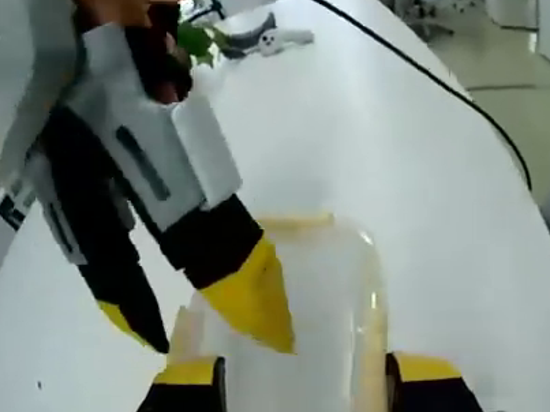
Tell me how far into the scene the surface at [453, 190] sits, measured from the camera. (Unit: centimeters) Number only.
22.6
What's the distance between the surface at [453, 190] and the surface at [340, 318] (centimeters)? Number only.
15.3
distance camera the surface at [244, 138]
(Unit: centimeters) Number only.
39.6
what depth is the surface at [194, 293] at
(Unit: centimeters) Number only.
25.0
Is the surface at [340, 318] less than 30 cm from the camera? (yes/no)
Yes
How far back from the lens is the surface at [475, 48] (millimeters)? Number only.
1927
